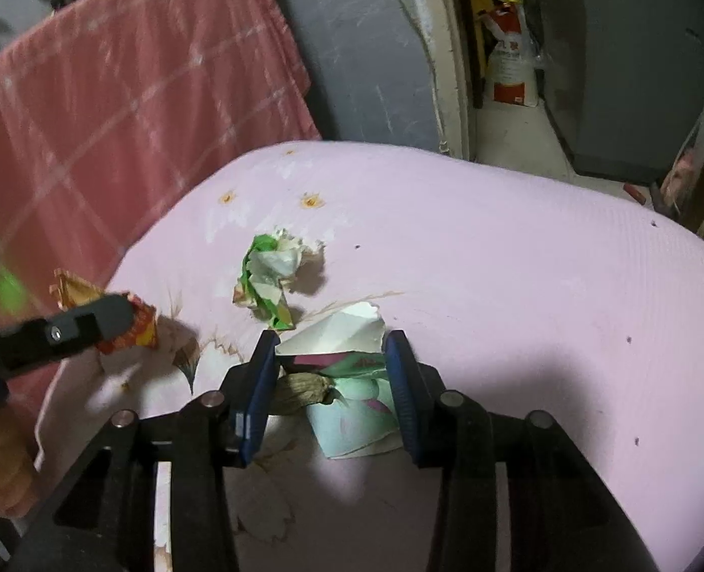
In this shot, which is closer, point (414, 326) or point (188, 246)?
point (414, 326)

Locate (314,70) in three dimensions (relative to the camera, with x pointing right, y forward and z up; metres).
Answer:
(-0.064, 0.474, 0.402)

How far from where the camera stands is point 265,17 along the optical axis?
1.008 feet

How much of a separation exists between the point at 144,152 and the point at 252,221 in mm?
184

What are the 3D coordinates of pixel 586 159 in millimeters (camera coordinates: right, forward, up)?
(760, 711, 379)

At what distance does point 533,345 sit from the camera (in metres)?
0.103

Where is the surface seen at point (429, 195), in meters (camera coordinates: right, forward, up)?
(0.044, 0.164, 0.050)

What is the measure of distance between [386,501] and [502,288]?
95 millimetres

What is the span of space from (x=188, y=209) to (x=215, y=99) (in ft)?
0.589

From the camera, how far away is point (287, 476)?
10.0 cm

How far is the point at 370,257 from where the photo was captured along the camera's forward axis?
151 mm

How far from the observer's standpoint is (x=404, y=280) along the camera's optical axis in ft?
0.456

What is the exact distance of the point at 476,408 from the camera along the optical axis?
76mm

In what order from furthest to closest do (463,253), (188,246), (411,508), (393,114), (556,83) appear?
1. (556,83)
2. (393,114)
3. (188,246)
4. (463,253)
5. (411,508)

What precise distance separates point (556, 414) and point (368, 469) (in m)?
0.070

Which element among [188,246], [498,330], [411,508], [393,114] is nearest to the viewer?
[411,508]

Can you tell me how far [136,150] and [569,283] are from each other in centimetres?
35.8

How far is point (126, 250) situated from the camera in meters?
0.254

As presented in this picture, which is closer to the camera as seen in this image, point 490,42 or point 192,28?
point 192,28

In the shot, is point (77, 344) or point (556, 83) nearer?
point (77, 344)

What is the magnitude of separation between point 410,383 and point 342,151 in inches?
6.83

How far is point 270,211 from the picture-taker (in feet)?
0.604

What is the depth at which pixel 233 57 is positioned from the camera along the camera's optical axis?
0.293 metres
